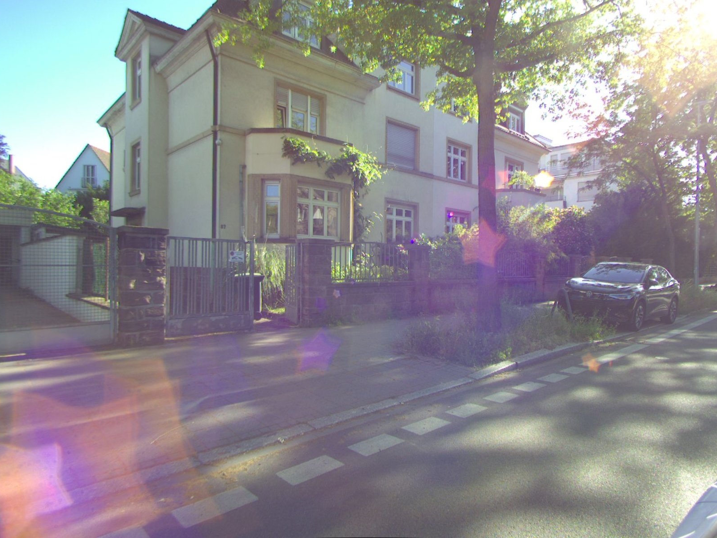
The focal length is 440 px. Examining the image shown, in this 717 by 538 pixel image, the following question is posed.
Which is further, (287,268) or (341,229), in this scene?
(341,229)

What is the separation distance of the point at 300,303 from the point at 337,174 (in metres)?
6.30

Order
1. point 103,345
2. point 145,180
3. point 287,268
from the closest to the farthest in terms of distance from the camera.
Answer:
point 103,345 < point 287,268 < point 145,180

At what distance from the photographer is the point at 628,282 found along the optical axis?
35.5 ft

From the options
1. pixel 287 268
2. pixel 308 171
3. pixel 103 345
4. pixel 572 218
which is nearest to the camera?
pixel 103 345

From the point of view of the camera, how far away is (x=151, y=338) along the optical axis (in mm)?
7162

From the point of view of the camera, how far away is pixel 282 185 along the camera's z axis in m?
13.3

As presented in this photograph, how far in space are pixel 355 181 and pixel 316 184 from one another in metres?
2.64

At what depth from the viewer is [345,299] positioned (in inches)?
390

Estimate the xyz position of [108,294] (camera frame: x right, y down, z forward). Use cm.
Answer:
(-384, 37, 694)

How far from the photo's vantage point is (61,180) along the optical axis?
5385 cm

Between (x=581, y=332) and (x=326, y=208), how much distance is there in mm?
8471

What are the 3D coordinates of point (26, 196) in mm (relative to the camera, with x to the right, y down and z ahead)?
(-17479, -3684, 23783)

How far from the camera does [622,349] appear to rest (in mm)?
8155

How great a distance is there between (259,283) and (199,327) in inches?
111

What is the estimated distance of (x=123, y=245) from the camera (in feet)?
23.0

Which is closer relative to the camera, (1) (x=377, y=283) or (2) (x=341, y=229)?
(1) (x=377, y=283)

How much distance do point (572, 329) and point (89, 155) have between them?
195ft

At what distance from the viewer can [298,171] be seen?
1351 cm

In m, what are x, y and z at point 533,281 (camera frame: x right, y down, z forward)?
(6.23, 0.42, 15.66)

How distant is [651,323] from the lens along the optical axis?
11.6m

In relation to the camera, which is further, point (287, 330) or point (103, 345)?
point (287, 330)

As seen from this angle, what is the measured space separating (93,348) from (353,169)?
969cm
